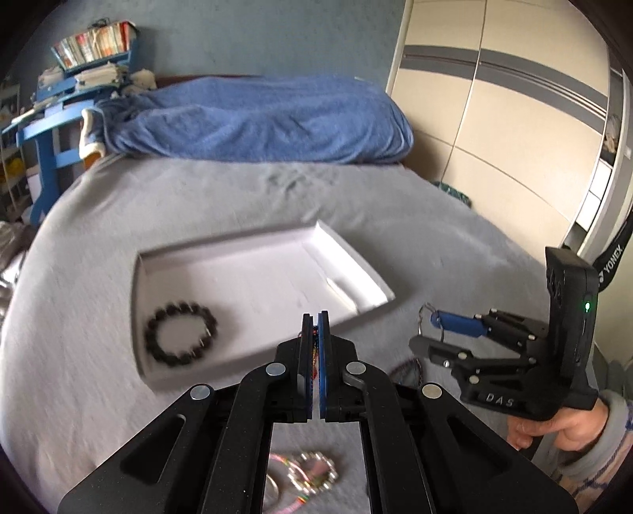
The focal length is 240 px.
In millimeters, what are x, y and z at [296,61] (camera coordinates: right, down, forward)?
(-138, -1388, 1261)

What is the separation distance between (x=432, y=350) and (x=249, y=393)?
156mm

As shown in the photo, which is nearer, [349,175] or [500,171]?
[349,175]

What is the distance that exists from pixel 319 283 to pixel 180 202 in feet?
1.167

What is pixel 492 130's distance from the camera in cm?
98.3

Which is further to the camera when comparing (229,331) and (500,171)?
(500,171)

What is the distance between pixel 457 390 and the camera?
225mm

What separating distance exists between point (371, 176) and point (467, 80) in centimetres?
115.6

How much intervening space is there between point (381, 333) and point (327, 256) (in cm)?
15.3

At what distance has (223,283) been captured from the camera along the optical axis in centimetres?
30.4

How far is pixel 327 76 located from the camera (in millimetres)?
1008

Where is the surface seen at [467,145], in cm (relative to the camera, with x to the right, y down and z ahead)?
(93.3, -72.0, 117.4)

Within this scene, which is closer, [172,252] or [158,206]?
[172,252]

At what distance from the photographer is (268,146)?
81.1cm

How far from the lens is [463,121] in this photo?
3.762 ft

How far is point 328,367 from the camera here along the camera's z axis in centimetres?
8.4

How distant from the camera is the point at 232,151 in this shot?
771 mm

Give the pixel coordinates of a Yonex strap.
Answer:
[611,253]
